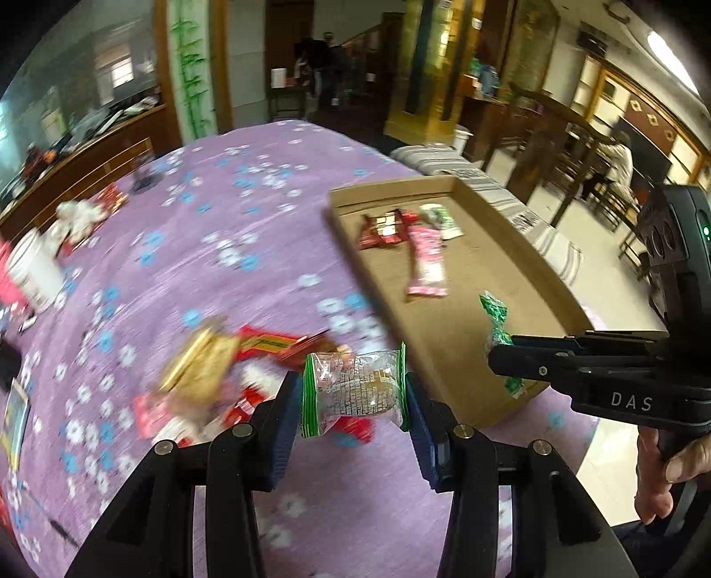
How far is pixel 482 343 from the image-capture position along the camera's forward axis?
0.786 feet

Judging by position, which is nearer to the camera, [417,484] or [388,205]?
[417,484]

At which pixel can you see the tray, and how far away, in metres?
(449, 337), 0.243 metres

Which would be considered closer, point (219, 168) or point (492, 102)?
point (219, 168)

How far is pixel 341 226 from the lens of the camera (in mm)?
294

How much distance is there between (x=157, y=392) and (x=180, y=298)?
0.11m

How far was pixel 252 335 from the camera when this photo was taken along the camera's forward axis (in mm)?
224

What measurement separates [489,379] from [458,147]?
101.07 inches

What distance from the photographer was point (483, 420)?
0.645 feet

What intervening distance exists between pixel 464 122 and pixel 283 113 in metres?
2.18

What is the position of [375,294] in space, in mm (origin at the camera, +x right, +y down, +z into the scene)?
(24, -12, 267)

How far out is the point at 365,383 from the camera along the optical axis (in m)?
0.11

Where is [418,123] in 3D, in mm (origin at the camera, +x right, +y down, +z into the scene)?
(525, -1419, 1731)

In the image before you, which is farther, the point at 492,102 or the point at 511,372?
the point at 492,102

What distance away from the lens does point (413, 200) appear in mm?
367

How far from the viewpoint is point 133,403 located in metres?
0.18

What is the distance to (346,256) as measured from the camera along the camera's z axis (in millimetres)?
304

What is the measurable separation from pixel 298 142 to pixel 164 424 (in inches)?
22.29
